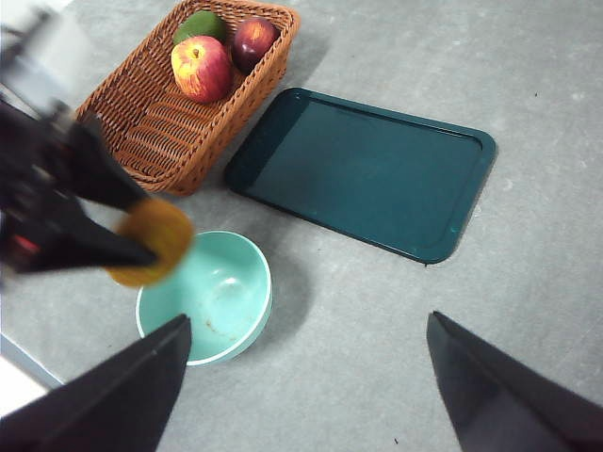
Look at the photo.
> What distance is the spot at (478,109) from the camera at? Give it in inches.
18.6
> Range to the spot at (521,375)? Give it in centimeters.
8.5
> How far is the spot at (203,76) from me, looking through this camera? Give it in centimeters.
49.5
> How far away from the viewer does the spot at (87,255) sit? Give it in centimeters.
24.1
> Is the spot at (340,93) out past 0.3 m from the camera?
yes
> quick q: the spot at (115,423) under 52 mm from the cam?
no
